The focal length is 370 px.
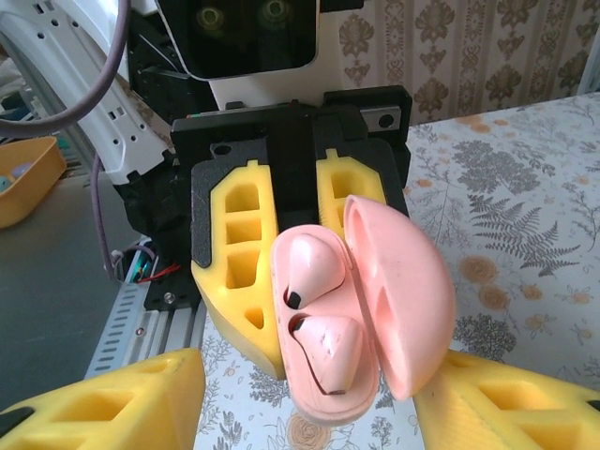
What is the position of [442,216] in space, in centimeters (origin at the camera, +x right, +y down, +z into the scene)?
(18.7, -1.2, 49.0)

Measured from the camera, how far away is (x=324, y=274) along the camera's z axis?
0.279 ft

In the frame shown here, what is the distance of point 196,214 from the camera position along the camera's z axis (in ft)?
0.36

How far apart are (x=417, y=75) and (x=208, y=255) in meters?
0.71

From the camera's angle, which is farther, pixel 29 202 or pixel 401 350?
pixel 29 202

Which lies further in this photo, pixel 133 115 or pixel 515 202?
pixel 515 202

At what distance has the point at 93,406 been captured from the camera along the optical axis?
71mm

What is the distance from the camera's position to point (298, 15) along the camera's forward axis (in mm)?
102

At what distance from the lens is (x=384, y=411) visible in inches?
12.63

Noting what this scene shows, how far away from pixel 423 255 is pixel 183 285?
431mm

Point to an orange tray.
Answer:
[23,173]

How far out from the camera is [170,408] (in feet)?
0.24

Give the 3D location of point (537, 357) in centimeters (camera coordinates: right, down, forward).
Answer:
(21.5, 12.2, 33.2)

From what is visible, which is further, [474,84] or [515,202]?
[474,84]

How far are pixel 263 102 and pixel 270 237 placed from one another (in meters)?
0.07

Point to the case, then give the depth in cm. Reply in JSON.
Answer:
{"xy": [323, 398], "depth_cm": 7.7}

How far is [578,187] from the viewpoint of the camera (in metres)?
0.49

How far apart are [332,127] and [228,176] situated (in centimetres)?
4.1

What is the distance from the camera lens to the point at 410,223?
3.24 inches
